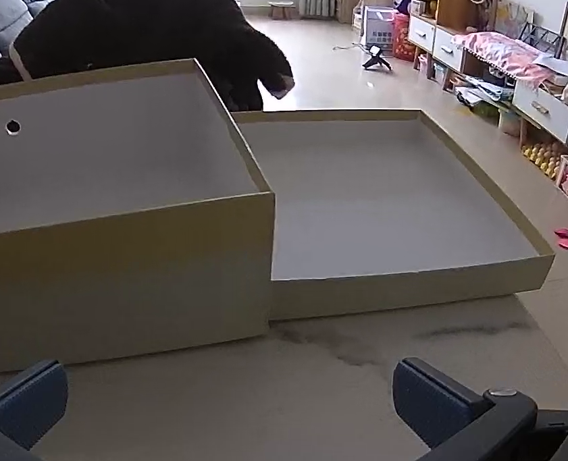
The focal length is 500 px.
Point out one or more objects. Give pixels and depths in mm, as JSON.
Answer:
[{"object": "tan box", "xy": [91, 289], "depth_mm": 281}]

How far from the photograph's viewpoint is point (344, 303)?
14.09 inches

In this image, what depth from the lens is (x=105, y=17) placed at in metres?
0.95

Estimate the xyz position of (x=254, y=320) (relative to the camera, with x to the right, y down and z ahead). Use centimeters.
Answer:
(-1.9, 6.0, 33.3)

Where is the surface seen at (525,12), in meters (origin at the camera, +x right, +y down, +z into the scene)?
(1.424, -1.255, 2.500)

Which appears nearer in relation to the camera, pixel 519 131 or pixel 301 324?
pixel 301 324

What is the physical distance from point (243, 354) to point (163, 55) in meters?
0.82

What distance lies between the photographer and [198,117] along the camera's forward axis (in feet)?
1.68

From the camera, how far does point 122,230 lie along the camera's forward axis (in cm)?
26.5

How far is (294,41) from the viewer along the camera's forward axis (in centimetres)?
392.7

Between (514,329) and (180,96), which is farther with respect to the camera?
(180,96)

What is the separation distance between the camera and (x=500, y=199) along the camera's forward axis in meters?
0.46

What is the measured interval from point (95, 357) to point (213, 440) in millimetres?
100

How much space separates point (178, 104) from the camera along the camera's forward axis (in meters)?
0.52

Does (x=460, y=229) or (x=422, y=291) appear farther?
(x=460, y=229)

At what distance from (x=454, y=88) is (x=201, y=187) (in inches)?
115.06

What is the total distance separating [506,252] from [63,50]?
0.92m

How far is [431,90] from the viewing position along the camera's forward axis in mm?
3105
